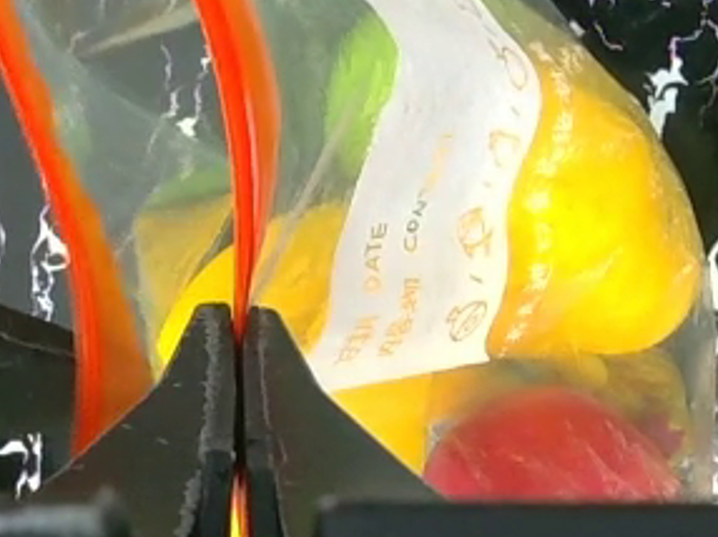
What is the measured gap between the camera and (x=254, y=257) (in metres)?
0.148

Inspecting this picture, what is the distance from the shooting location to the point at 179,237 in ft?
0.558

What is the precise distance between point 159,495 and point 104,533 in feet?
0.146

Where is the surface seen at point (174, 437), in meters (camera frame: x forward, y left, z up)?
(0.094, 0.018, -0.016)

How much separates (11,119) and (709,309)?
31.7cm

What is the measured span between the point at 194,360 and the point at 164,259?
5.3 cm

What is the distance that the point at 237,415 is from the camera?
107mm

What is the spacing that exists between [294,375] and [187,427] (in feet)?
0.067

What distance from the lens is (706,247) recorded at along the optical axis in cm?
34.1

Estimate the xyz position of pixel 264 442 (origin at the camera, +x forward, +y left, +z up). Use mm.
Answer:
(94, 9, -16)

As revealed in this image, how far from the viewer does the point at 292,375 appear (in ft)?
0.376

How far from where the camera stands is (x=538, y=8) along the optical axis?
35.4cm

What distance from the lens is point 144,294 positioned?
0.166 m

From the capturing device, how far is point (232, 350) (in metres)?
0.127

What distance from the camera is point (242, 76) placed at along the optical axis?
0.144 metres

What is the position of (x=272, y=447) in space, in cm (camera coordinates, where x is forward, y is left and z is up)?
(9.2, 0.8, -1.7)

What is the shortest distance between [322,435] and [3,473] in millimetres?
426
